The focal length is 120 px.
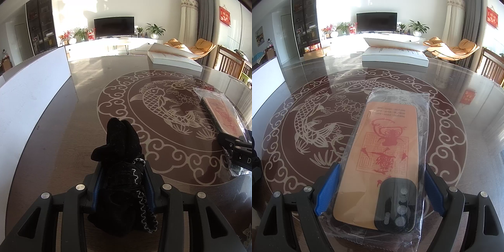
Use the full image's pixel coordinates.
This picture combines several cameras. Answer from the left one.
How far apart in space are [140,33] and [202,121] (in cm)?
299.1

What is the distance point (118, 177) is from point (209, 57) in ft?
9.35

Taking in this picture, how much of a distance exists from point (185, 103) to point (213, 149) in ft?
0.36

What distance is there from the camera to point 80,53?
2350mm

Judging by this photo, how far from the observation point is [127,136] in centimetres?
10.5

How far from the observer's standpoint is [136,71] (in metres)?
0.32

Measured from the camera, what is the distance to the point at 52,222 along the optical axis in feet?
0.14

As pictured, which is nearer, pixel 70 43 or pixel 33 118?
pixel 33 118

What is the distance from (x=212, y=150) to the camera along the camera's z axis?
0.14 meters

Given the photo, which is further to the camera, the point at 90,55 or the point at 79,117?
the point at 90,55

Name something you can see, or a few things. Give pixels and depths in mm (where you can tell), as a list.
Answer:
- table [78,124]: 176 mm
- black glove [122,155]: 92 mm
- white board [17,108]

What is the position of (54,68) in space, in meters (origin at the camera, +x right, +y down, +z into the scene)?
(-0.164, -0.139, 0.221)

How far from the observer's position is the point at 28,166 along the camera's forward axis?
122mm

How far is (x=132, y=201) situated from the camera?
0.07 meters

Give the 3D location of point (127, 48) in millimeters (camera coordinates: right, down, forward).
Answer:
(46, -1763, 2313)

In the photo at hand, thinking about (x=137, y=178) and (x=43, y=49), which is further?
(x=43, y=49)

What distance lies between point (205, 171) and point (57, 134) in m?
0.22

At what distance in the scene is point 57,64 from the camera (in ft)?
0.76
